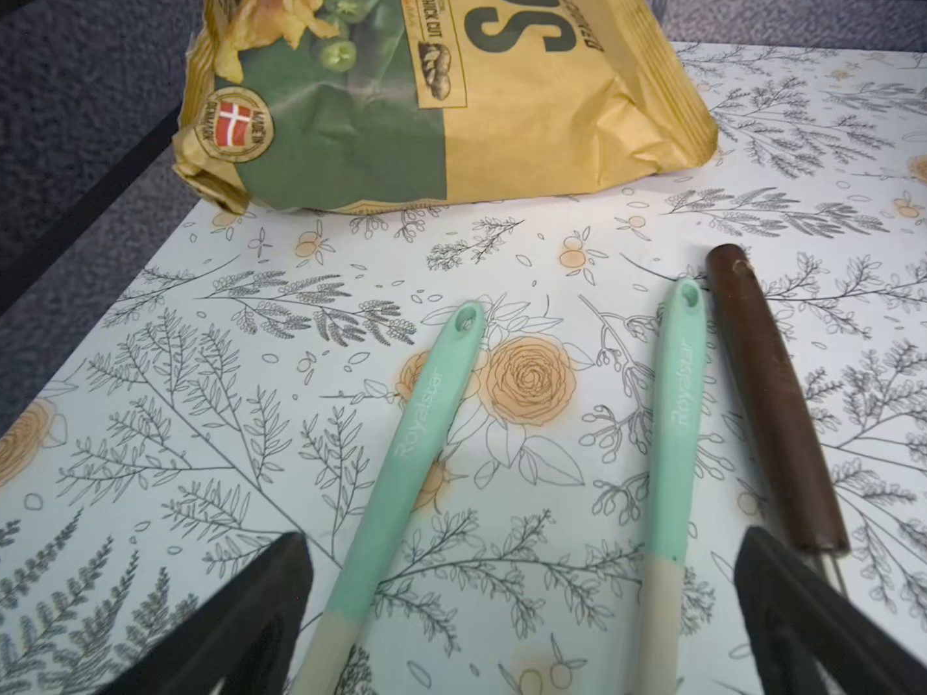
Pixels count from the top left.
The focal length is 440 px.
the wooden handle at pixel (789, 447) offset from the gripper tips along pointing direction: 4.6 cm
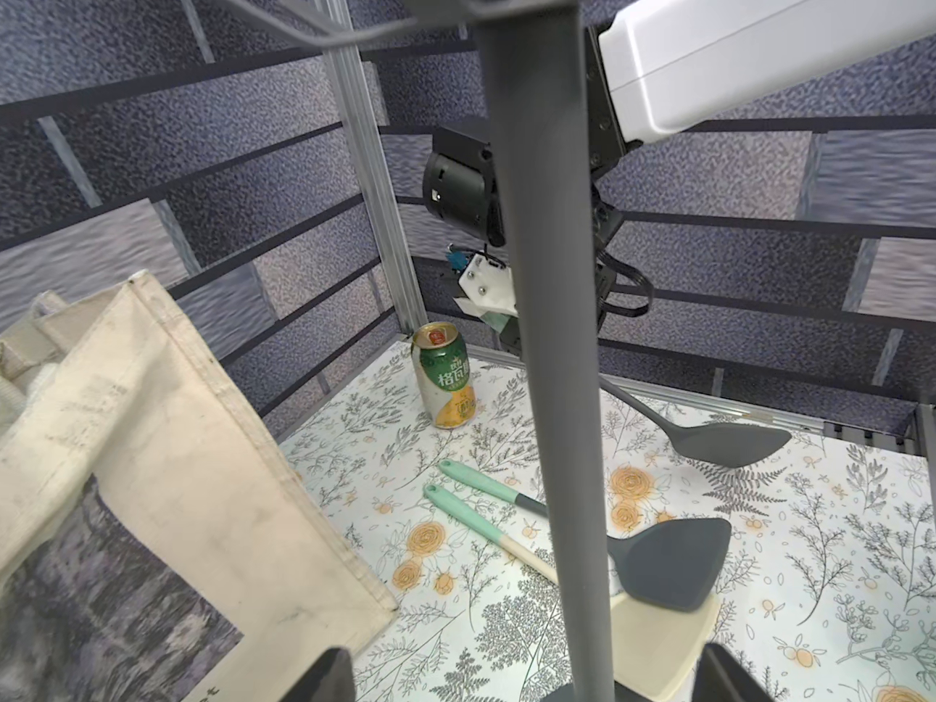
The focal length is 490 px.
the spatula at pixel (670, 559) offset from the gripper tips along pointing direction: 25.1 cm
